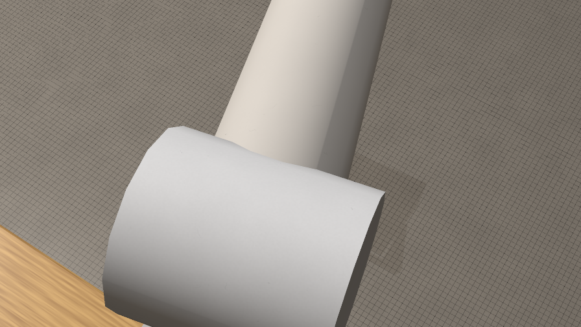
Q1. Estimate depth: the point at <118, 78>. A rough figure will do.
A1. 1.6m

Q2. Looking at this photo, would you say the point at <144, 183> is nearer to the camera than the point at <123, 57>?
A2. yes

Q3. What's the camera depth reading for the point at <533, 257>? A rough figure will do.
A3. 1.4m

Q4. Based on this photo, what's the distance between the point at <533, 257> and the point at <123, 57>? A rough figure will do.
A4. 0.8m

Q5. Between the point at <442, 259> and the point at <210, 232>, which is nearer the lens?
A5. the point at <210, 232>

